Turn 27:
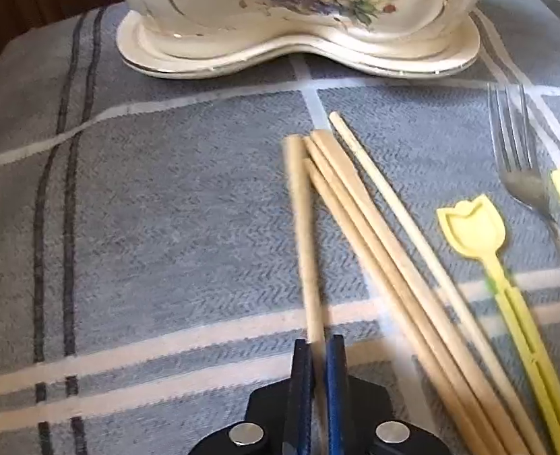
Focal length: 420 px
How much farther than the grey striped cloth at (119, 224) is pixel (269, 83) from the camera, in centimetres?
3.8
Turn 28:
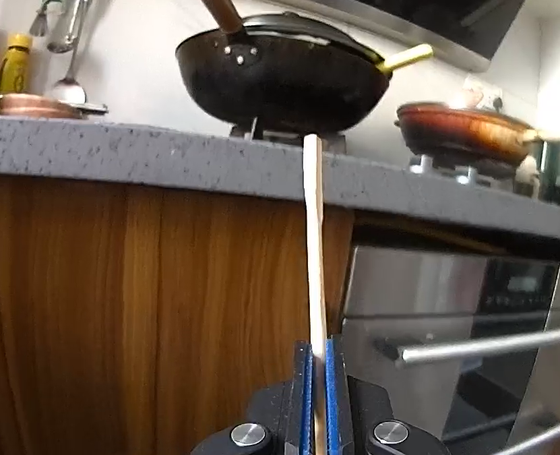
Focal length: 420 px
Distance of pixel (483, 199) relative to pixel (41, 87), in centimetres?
85.0
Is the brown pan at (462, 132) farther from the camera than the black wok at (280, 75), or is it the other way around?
brown pan
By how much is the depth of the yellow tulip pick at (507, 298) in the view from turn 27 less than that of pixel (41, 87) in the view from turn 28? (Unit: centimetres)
61.3
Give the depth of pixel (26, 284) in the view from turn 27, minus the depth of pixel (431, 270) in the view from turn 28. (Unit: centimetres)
-30.4
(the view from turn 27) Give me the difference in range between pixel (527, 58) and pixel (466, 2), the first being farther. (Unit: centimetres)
6.5
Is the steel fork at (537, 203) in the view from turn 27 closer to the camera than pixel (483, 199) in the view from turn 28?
yes
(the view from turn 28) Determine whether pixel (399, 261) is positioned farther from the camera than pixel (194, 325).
yes
